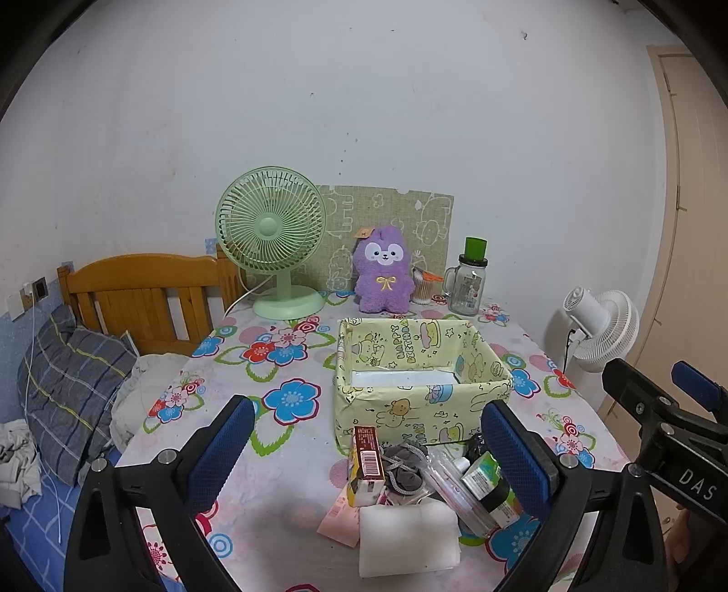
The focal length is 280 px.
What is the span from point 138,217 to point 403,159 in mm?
810

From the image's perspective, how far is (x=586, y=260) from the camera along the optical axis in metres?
0.754

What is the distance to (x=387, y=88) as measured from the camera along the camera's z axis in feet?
1.753

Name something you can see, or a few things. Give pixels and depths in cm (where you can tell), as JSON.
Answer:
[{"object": "green desk fan", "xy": [272, 241], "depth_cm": 47.9}, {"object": "pillow", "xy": [68, 387]}, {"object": "green lid", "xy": [475, 248], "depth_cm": 59.6}, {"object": "red carton", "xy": [366, 458], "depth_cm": 22.8}, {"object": "white sponge", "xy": [406, 537], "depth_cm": 18.4}, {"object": "yellow patterned box", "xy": [420, 387], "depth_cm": 26.3}]

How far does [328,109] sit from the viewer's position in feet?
1.817

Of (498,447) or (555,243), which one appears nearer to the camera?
(498,447)

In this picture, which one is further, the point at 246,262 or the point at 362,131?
the point at 362,131

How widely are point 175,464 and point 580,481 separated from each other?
0.114 meters

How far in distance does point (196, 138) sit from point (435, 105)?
648mm

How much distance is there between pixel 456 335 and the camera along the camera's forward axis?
40.9cm

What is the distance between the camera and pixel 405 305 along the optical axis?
646mm

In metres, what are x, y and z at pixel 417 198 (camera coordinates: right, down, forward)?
(0.131, -0.310, 0.671)

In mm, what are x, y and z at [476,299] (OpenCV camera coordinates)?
(264, -46, 639)

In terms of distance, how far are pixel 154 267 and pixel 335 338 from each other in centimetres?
62.9

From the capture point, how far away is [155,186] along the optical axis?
58.4 cm

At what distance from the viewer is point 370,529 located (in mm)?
193

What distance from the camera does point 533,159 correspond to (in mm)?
616

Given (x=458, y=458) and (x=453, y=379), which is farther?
(x=453, y=379)
